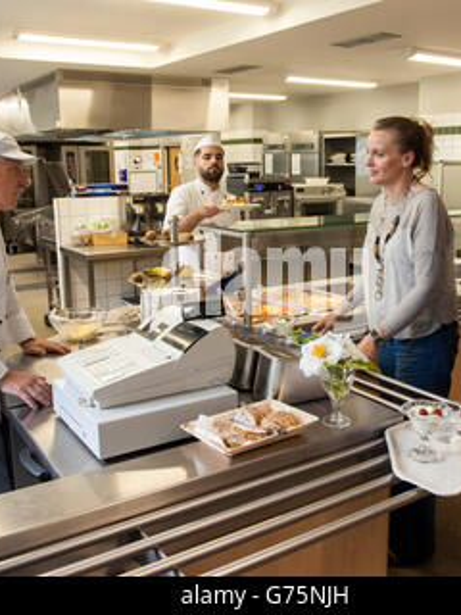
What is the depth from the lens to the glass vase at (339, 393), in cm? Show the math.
Opposite edges: (338, 365), (335, 428)
True span parallel to the image plane ≈ 15.3 cm
Span in pixels = √((338 - 335)² + (428 - 365)²) = 63 px
Focal length ≈ 640 px
Distance from the camera = focal length × true span / span in pixels = 640 × 15.3 / 63 = 155.4 cm
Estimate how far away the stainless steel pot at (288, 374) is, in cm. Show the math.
Opposite edges: (252, 390), (325, 390)
True span parallel to the image plane ≈ 19.4 cm
Span in pixels = 325 - 252 = 73 px
Distance from the camera = focal length × true span / span in pixels = 640 × 19.4 / 73 = 170.1 cm
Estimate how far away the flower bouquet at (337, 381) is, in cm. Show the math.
Opposite edges: (311, 339), (350, 424)
True span parallel to the image plane ≈ 22.5 cm
Span in pixels = √((350 - 311)² + (424 - 339)²) = 94 px
Distance from the camera = focal length × true span / span in pixels = 640 × 22.5 / 94 = 153.2 cm
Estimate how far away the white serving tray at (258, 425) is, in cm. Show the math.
Opposite edges: (181, 428), (318, 418)
True span parallel to the image plane ≈ 31.5 cm
Span in pixels = √((318 - 181)² + (428 - 418)²) = 137 px
Distance from the camera = focal length × true span / span in pixels = 640 × 31.5 / 137 = 147.2 cm
